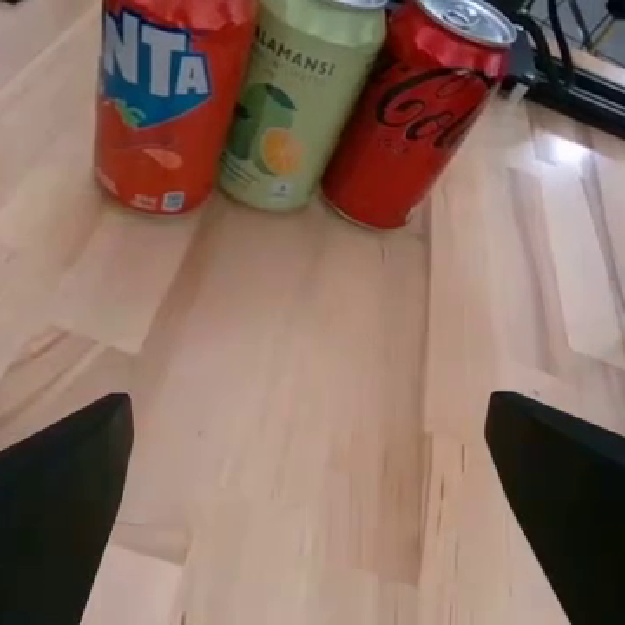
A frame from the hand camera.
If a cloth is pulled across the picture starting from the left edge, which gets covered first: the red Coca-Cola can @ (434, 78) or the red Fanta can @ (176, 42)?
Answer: the red Fanta can
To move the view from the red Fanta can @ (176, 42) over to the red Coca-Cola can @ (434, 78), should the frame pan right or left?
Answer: right
